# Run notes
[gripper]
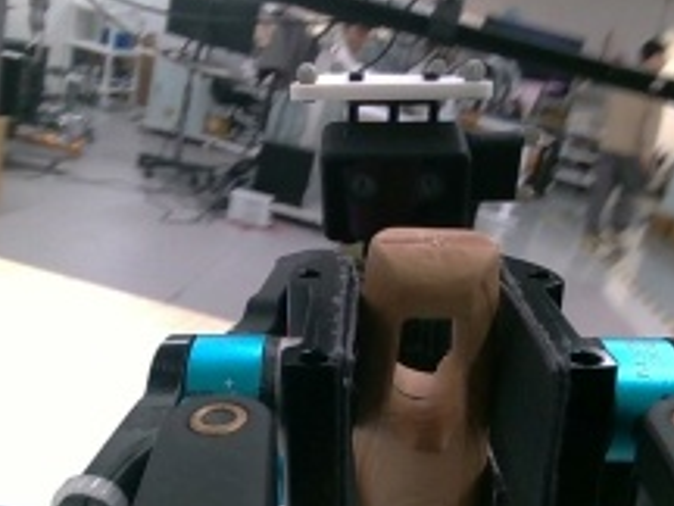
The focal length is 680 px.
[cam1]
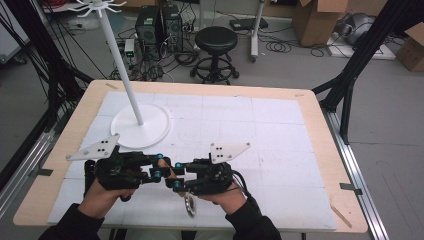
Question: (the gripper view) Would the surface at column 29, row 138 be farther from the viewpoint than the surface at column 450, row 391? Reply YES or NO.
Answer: YES.

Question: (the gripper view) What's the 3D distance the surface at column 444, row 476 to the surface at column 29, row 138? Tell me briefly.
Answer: Approximately 3.95 m.

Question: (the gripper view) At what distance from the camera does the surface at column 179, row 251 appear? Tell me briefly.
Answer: About 2.77 m.

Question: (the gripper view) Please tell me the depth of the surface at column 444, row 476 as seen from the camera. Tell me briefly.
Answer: Estimated at 0.09 m.

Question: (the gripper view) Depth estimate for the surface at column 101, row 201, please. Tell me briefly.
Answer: Roughly 3.17 m from the viewpoint.

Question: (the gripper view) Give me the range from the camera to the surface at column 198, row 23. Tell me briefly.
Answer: Roughly 3.64 m.

